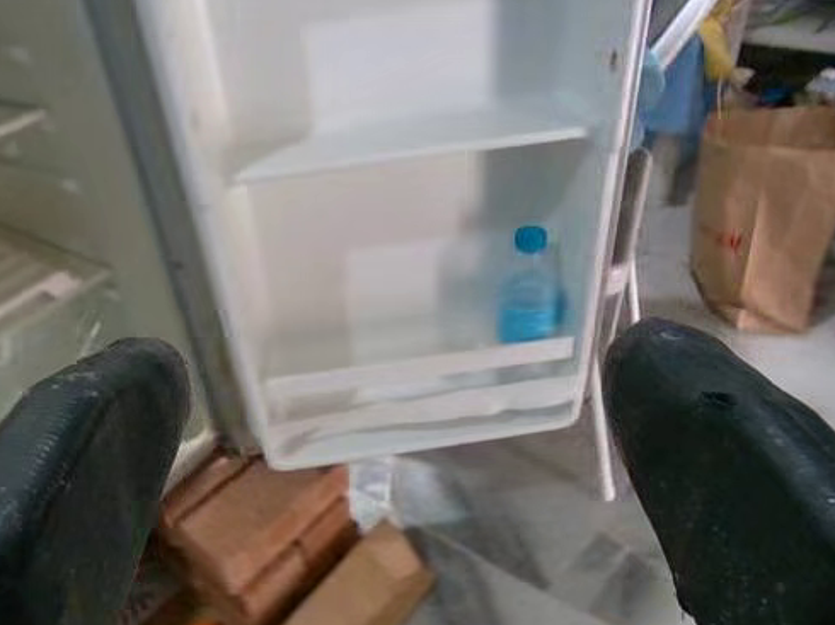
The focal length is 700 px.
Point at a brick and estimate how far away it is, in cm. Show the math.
Position in the image: (237, 532)
Endpoints: (233, 479), (292, 541)
Size in pixels = sqrt((292 - 233)^2 + (541 - 479)^2) = 86 px
Actual size ≈ 10.7 cm
Depth = focal length * actual size / size in pixels = 700 * 10.7 / 86 = 87.1 cm
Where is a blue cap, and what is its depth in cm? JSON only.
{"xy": [529, 235], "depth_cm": 66.1}
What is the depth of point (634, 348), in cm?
9.4
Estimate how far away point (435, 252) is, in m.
0.717
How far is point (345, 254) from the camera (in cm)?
70.7
